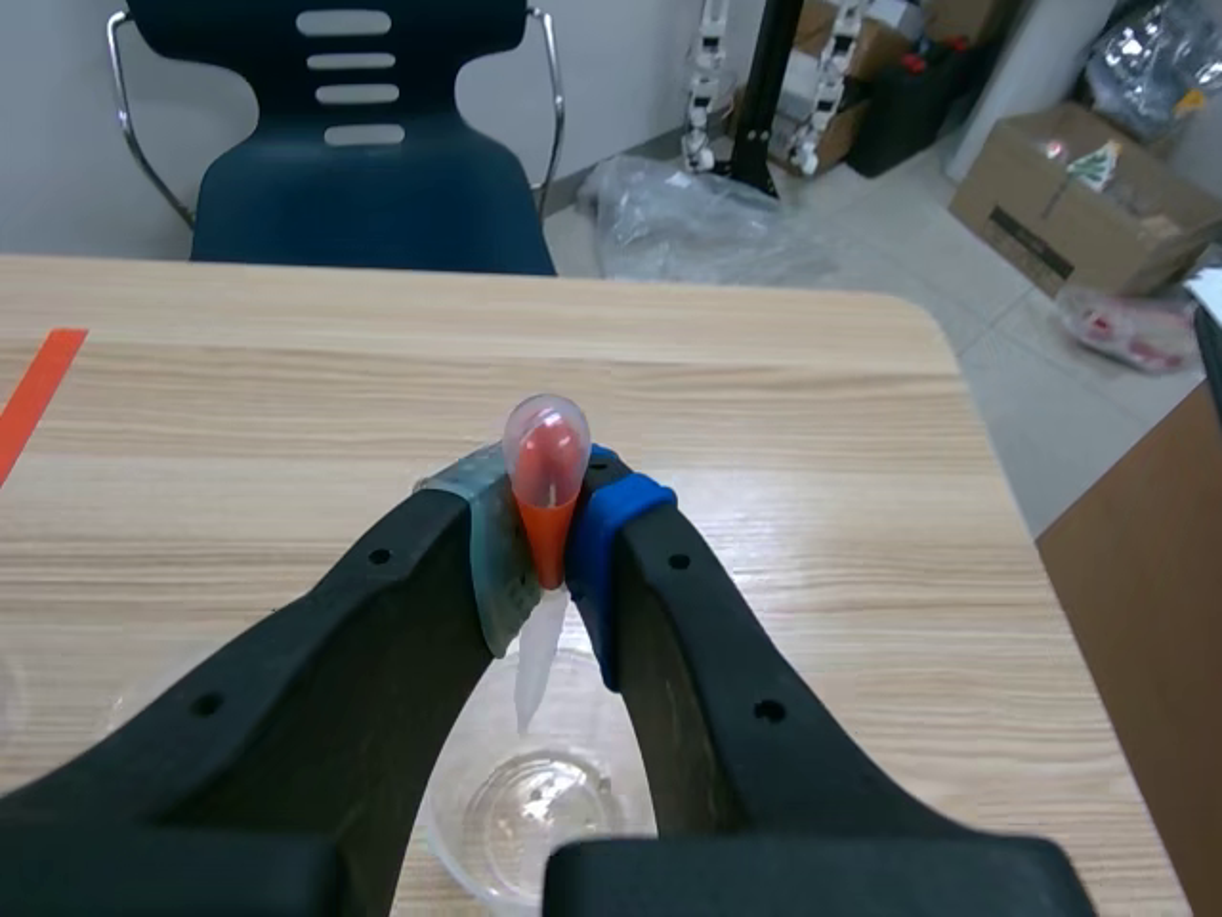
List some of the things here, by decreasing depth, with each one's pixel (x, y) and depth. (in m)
brown cardboard box: [841, 132], 1.844 m
clear plastic bag: [1158, 65], 1.753 m
brown cardboard box: [879, 46], 1.712 m
clear plastic bag: [1148, 335], 1.578 m
clear plastic bag: [655, 220], 1.574 m
brown cardboard box: [1152, 224], 1.546 m
dark blue chair: [359, 153], 1.033 m
brown cardboard box: [1131, 564], 0.639 m
clear plastic cup: [499, 799], 0.300 m

